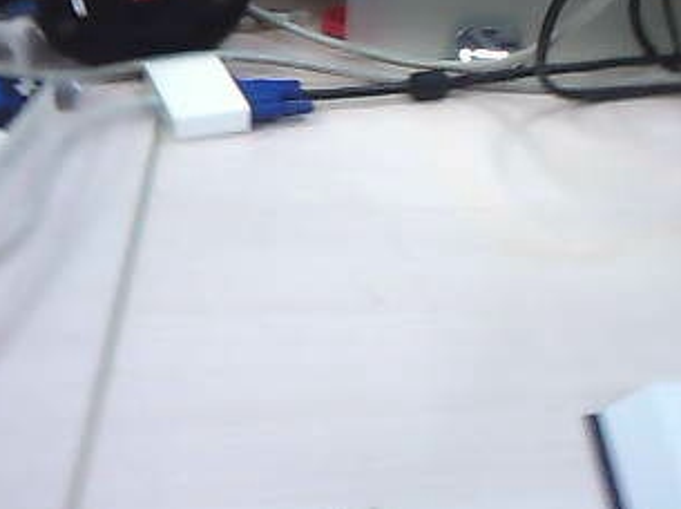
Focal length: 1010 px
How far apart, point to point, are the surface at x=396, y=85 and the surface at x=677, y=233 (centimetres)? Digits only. 18.5
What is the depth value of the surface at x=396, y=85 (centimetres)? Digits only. 57.7
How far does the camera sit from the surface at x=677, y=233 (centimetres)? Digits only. 48.1
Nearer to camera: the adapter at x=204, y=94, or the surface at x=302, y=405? surface at x=302, y=405
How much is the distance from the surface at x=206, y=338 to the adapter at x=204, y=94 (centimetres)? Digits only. 17.7
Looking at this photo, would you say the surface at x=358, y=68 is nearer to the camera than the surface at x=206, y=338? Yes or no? no
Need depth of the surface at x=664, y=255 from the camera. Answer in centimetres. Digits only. 46.6
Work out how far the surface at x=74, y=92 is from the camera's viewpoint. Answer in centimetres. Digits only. 54.2
